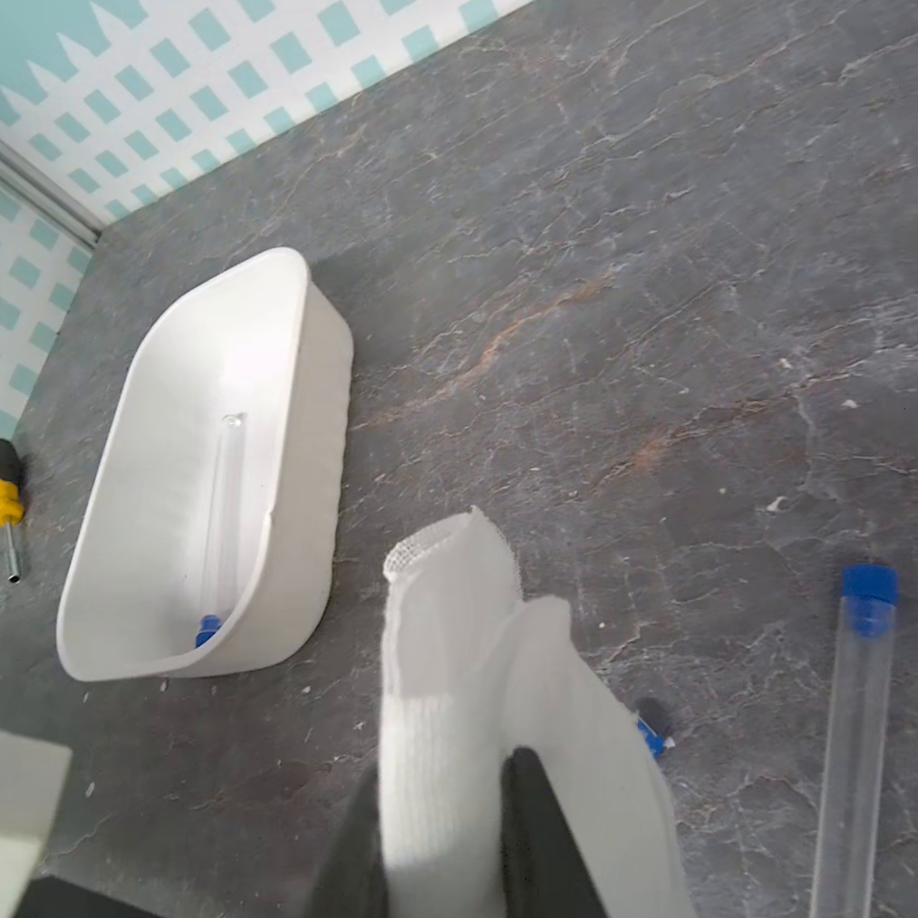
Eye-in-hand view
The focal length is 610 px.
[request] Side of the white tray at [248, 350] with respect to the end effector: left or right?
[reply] left
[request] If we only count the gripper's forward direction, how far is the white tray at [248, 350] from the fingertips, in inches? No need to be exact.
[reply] 15 inches
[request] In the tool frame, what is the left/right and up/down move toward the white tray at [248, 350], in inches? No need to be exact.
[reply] left 6 inches; down 2 inches
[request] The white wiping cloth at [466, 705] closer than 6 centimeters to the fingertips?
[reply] yes
